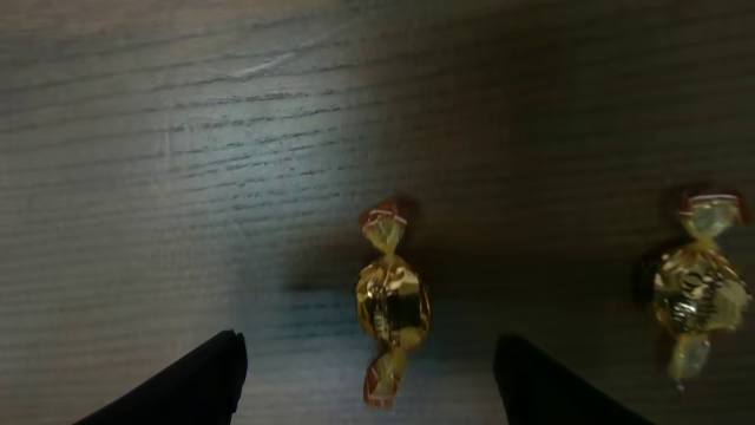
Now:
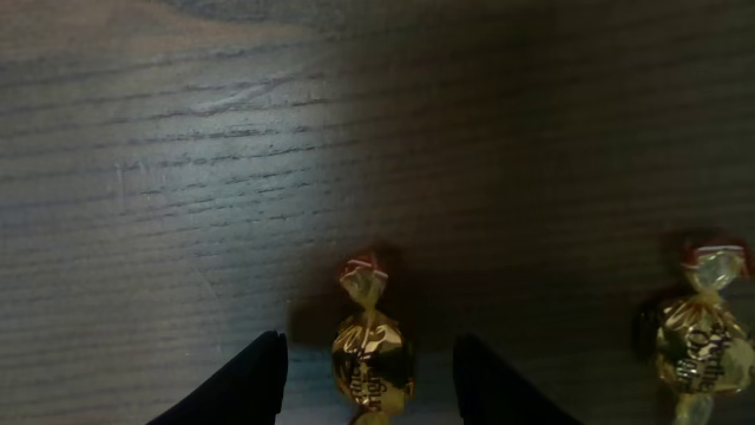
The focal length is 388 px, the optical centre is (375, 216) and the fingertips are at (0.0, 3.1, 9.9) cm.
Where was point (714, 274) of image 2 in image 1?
[709, 223]
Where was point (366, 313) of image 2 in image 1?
[386, 257]
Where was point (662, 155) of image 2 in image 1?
[662, 112]
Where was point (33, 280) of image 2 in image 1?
[93, 230]
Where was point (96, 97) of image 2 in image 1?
[149, 65]
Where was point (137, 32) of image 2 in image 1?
[184, 5]
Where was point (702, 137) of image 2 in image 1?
[701, 94]
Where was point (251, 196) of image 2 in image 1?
[283, 154]
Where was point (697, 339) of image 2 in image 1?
[691, 280]
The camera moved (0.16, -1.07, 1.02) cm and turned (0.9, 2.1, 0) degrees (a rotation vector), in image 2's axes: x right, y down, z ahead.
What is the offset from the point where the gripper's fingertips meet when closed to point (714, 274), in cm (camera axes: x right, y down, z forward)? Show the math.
In image 1: (709, 223)
Lens distortion: small
Without the rotation = (709, 223) rotated by (-0.9, -2.1, 0) degrees = (685, 229)
Disparity in y = 229 - 274 = -45 px
Pixels from centre = 229 - 216 = 13 px
Depth = (focal length · move down - pixels from centre · move ahead) / disparity = (388 · (-1.07) - 13 · 1.02) / (-45) = (-415.16 - 13.26) / (-45) = -428.42 / (-45) = 9.5 cm
Right of the camera = (x - centre x) · depth / focal length = (714 - 375) · 9.5 / 388 = 8.3 cm
Down from the camera = (y - centre y) · depth / focal length = (274 - 216) · 9.5 / 388 = 1.4 cm
Offset = (right, down, depth) - fingertips = (8.3, 1.4, 9.5) - (0.0, 3.1, 9.9) = (8.3, -1.7, -0.4) cm
Between the fingers? no
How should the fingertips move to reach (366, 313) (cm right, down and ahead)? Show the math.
In image 1: (386, 257)
Lens distortion: small
Without the rotation = (386, 257) rotated by (-0.9, -2.1, 0) degrees = (372, 263)
Disparity in y = 263 - 313 = -50 px
Pixels from centre = 263 - 216 = 47 px
Depth = (focal length · move down - pixels from centre · move ahead) / disparity = (388 · (-1.07) - 47 · 1.02) / (-50) = (-415.16 - 47.94) / (-50) = -463.1 / (-50) = 9.3 cm
Right of the camera = (x - centre x) · depth / focal length = (366 - 375) · 9.3 / 388 = -0.2 cm
Down from the camera = (y - centre y) · depth / focal length = (313 - 216) · 9.3 / 388 = 2.3 cm
Offset = (right, down, depth) - fingertips = (-0.2, 2.3, 9.3) - (0.0, 3.1, 9.9) = (-0.2, -0.8, -0.6) cm
Between the fingers? yes
